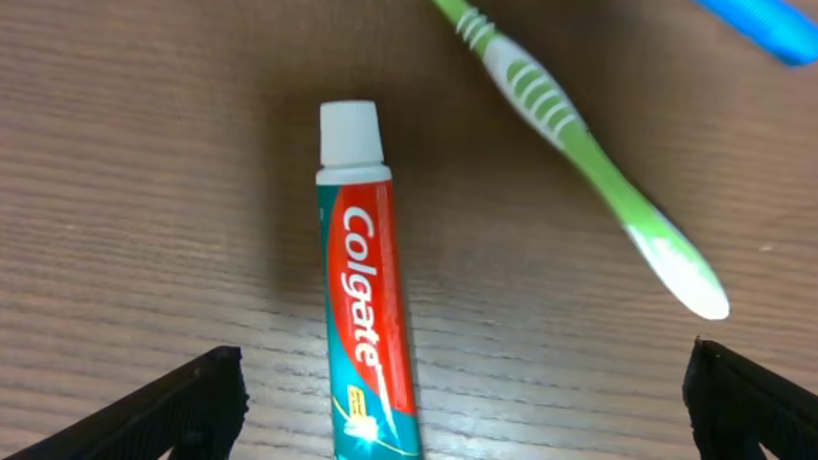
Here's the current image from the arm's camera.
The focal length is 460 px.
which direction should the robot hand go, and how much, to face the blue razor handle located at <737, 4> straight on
right: 3 inches; up: 3 inches
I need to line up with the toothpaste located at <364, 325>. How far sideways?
left: 1 inch
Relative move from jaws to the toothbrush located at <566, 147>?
right: 1 inch; up: 1 inch; forward: 3 inches
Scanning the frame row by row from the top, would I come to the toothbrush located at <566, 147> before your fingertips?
yes
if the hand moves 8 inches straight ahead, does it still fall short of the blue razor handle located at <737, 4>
no
